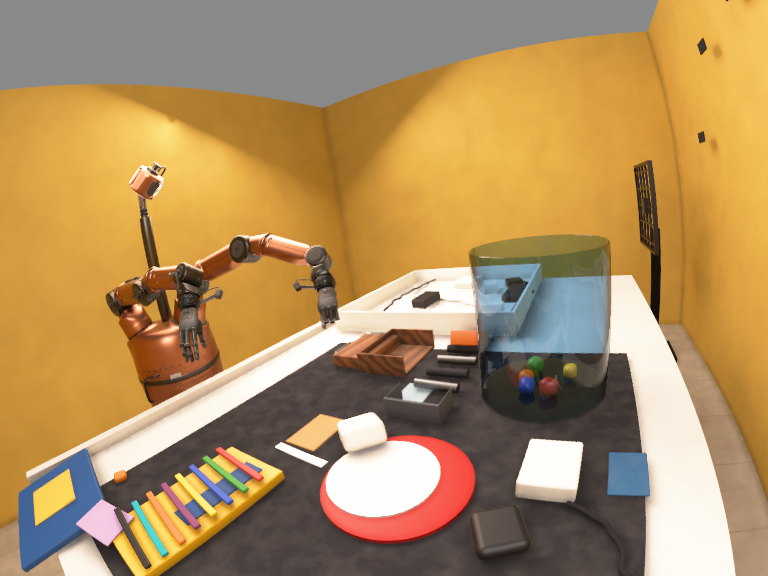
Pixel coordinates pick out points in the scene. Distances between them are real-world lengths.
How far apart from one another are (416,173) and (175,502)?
320.8cm

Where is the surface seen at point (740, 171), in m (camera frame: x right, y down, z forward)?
(1.736, -0.567, 1.036)

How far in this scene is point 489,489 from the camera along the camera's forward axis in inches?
20.26

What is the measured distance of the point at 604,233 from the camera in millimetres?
2522

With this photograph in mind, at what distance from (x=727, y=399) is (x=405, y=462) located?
6.544 feet

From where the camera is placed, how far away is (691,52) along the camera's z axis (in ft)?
3.894

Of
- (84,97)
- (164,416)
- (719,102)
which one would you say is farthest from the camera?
(84,97)

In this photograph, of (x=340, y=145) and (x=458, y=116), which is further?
(x=340, y=145)

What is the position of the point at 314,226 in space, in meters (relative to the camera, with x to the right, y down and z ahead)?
(-0.694, -0.614, 3.469)

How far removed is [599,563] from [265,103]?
3.588 meters

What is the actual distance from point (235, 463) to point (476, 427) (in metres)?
0.512

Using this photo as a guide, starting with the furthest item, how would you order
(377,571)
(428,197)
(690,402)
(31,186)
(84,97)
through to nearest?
1. (428,197)
2. (84,97)
3. (31,186)
4. (690,402)
5. (377,571)

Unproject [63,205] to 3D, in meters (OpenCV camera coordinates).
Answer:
(-1.936, -0.498, 1.489)

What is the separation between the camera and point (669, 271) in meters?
2.282

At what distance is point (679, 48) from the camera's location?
1.332 metres

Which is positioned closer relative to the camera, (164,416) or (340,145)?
(164,416)

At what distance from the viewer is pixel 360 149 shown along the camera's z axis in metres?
3.487

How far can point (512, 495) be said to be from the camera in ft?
1.599

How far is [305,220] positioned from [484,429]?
3.002 meters

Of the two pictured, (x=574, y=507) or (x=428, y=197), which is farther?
(x=428, y=197)

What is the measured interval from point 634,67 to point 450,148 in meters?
1.837

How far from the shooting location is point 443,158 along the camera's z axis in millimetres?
3078

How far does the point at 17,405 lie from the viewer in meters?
1.170
